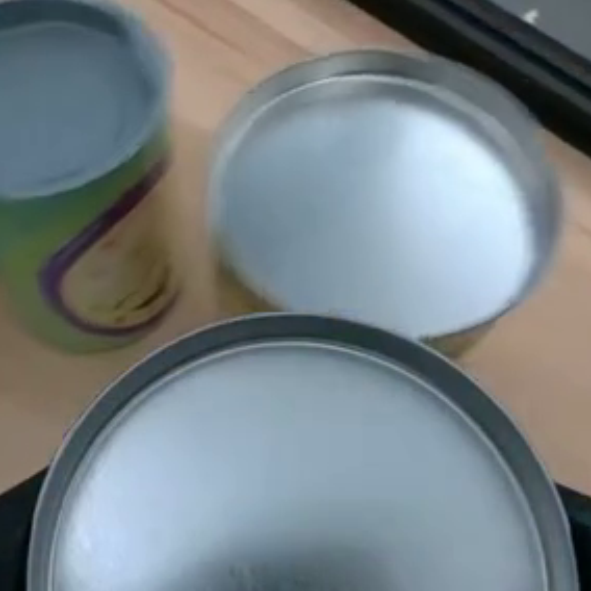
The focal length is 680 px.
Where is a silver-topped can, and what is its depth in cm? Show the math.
Position in the image: (388, 202)
Edges: (215, 161), (558, 227)
Size in the image = √((558 − 215)² + (227 − 161)²) = 349 px
Physical size ≈ 7.0 cm
Distance = focal length × physical size ÷ size in the image = 680 × 7.0 ÷ 349 = 13.6 cm
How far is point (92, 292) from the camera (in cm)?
19.0
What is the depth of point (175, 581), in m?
0.08
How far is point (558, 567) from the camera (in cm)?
8.2
